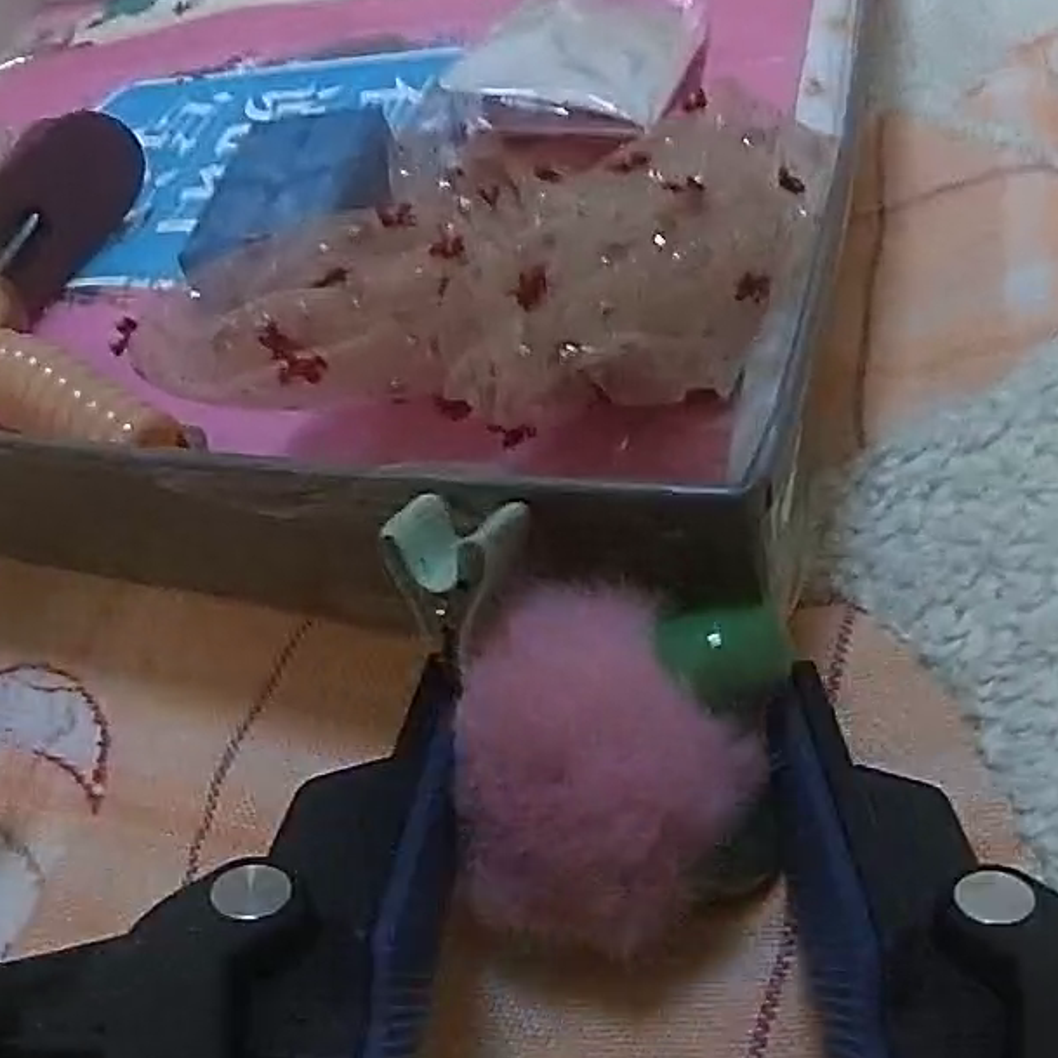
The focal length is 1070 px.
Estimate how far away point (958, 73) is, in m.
0.20
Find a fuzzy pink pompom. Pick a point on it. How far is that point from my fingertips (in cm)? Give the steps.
Where the fingertips would meet: at (629, 723), depth ≈ 12.9 cm
Fuzzy pink pompom: at (596, 779), depth ≈ 9.7 cm
Ahead = object depth - fingertip depth = 9.7 - 12.9 = -3.2 cm
Right of the fingertips ≈ -0.3 cm
Down from the fingertips ≈ -0.4 cm
Total distance = √(ahead² + right² + down²) = √((-3.2)² + (-0.3)² + (-0.4)²) = 3.2 cm
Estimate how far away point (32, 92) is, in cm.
28.7
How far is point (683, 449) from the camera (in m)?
0.12
